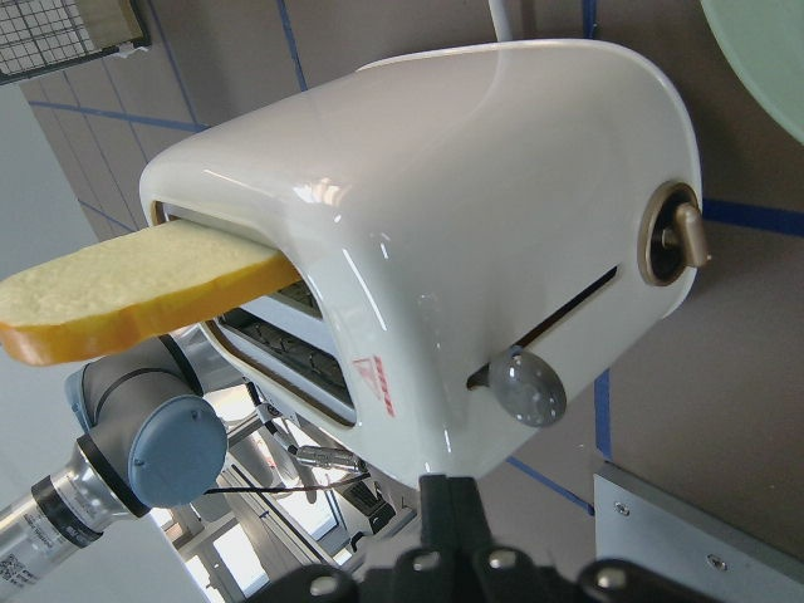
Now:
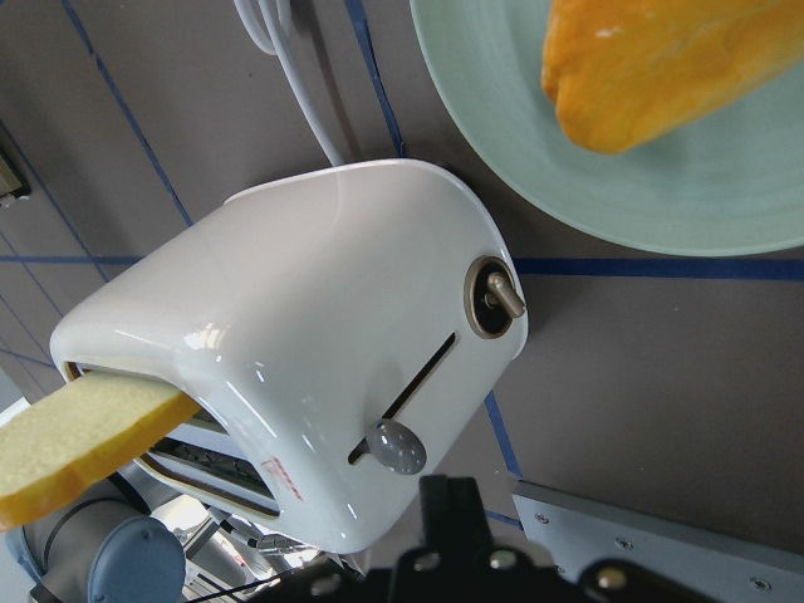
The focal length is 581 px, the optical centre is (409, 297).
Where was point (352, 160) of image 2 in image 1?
[523, 37]
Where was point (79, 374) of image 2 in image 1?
[164, 220]
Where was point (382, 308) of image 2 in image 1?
[544, 208]
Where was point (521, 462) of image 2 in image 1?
[616, 443]
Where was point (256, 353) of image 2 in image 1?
[383, 223]
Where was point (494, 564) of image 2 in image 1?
on the gripper
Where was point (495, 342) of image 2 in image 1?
[657, 291]
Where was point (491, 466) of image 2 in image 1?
[577, 438]
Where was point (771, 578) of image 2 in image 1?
out of view
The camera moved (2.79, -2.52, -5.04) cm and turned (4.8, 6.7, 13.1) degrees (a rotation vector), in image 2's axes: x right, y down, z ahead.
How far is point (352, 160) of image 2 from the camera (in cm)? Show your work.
Match in image 1: (523, 37)
Lens distortion: small
Corrected for the turn = (523, 37) rotated by (-4.8, -6.7, -13.1) degrees = (398, 85)
Disparity in y = 85 - 160 = -75 px
Pixels from centre = 85 - 297 = -212 px
Depth = (focal length * move down - pixels from centre * move ahead) / disparity = (581 * (-2.52) - (-212) * (-5.04)) / (-75) = (-1464.12 - 1068.48) / (-75) = -2532.6 / (-75) = 33.8 cm
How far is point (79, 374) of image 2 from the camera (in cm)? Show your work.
Match in image 1: (164, 220)
Lens distortion: small
Corrected for the turn = (164, 220) rotated by (-4.8, -6.7, -13.1) degrees = (75, 334)
Disparity in y = 334 - 374 = -40 px
Pixels from centre = 334 - 297 = 37 px
Depth = (focal length * move down - pixels from centre * move ahead) / disparity = (581 * (-2.52) - 37 * (-5.04)) / (-40) = (-1464.12 - (-186.48)) / (-40) = -1277.64 / (-40) = 31.9 cm
